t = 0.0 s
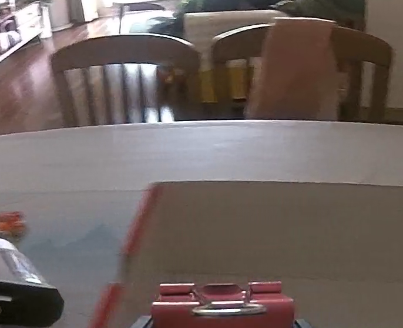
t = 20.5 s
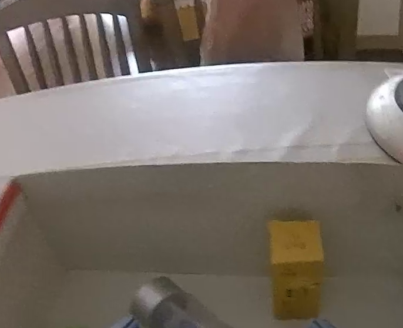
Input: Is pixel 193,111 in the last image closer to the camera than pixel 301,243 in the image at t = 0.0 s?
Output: no
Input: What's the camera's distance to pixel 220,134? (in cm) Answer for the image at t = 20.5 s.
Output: 44.5 cm
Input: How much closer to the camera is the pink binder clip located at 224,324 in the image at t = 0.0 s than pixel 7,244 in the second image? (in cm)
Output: 14.1 cm
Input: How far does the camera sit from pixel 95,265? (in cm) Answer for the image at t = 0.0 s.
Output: 43.1 cm
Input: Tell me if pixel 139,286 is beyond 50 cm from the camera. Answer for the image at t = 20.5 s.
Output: no
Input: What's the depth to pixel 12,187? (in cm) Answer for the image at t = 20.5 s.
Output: 27.3 cm
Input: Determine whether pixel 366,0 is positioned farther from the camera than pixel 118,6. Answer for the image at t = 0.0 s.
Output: no
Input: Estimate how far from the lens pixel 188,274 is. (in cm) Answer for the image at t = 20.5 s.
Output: 31.4 cm
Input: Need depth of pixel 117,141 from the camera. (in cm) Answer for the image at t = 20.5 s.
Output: 46.6 cm
